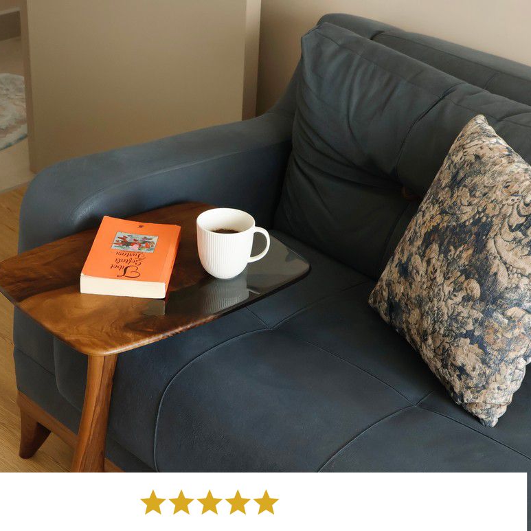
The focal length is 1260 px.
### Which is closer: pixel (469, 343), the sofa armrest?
Pixel (469, 343)

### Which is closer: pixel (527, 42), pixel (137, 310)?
Pixel (137, 310)

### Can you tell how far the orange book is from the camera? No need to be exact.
About 171 cm

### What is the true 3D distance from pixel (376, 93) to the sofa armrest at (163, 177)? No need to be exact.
About 35 cm

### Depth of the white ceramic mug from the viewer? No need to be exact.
About 169 cm

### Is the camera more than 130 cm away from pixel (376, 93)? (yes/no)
Yes

